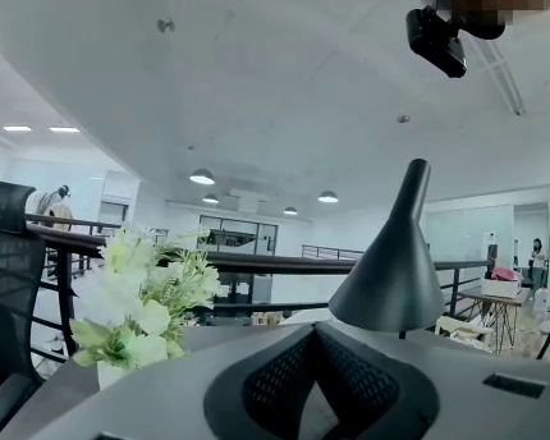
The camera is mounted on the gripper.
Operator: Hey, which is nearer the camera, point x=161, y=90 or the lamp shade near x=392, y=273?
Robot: lamp shade near x=392, y=273
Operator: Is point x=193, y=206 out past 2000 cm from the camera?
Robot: no
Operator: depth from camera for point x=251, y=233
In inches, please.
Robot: 299.7
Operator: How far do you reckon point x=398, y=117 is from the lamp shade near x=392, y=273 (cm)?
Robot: 283.7
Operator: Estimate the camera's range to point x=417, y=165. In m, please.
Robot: 0.271
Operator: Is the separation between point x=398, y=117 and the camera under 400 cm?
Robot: yes
